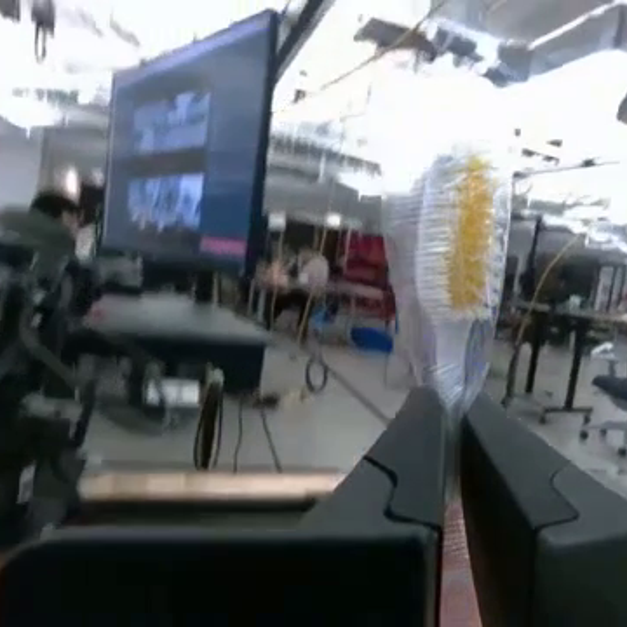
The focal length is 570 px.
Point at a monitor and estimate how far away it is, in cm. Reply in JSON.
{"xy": [192, 98], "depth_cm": 103.0}
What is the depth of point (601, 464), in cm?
378.7
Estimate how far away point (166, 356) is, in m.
1.025
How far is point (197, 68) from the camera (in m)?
1.019
